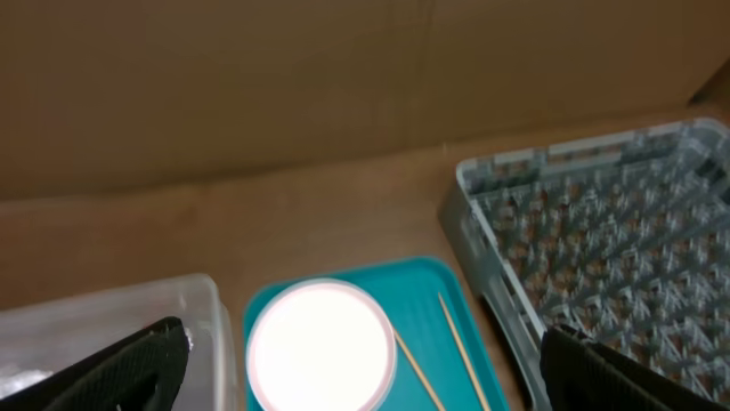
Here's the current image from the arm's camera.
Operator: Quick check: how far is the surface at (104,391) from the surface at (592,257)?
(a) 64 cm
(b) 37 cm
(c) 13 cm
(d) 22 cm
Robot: a
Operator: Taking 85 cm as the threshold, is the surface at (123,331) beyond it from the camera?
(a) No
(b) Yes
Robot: a
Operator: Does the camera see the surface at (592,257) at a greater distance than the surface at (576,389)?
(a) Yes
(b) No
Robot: a
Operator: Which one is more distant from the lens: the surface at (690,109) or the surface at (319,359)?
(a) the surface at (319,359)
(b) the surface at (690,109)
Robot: b
